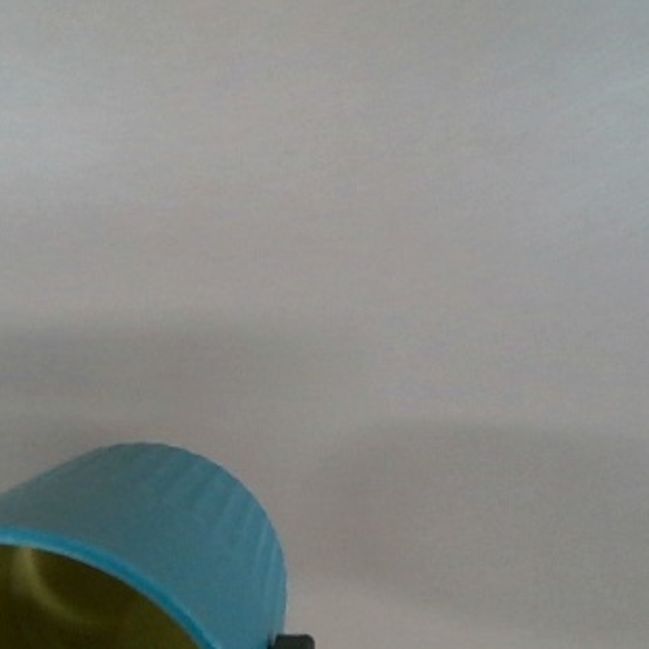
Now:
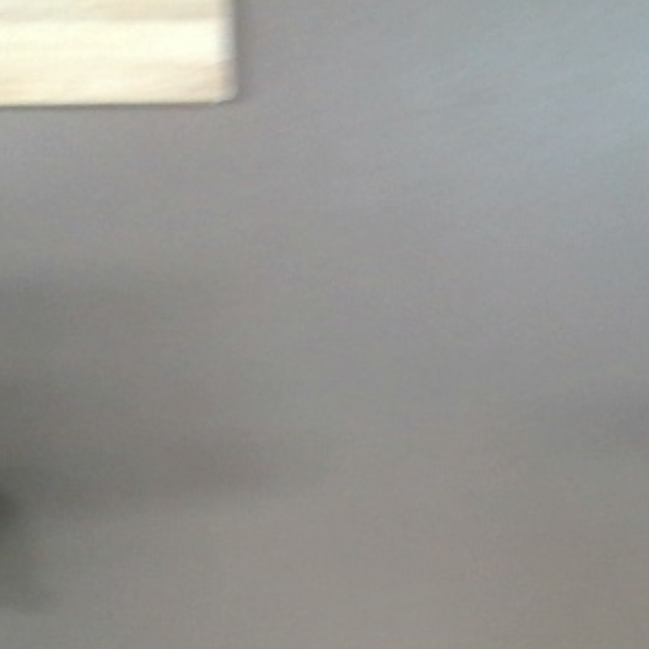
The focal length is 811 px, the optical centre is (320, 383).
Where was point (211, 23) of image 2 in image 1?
out of view
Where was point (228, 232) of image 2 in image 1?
[531, 118]
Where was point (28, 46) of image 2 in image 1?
out of view
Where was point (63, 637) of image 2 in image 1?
out of view
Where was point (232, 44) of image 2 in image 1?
out of view
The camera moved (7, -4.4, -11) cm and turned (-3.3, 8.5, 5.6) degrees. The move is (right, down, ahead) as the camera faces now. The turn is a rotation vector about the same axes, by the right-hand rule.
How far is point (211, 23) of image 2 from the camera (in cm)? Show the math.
In image 1: out of view, so can't triangulate
Estimated depth ≈ 38.1 cm
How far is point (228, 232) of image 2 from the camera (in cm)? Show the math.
In image 1: (531, 118)
Lens distortion: small
With the camera's turn undone = (531, 118) rotated by (3.3, -8.5, -5.6) degrees = (381, 59)
Parallax in y = 59 - 232 = -173 px
Pixels from centre = 59 - 383 = -324 px
Depth = (focal length * move down - pixels from centre * move ahead) / parallax = (811 * (-4.4) - (-324) * (-11)) / (-173) = (-3568.4 - 3564) / (-173) = -7132.4 / (-173) = 41.2 cm
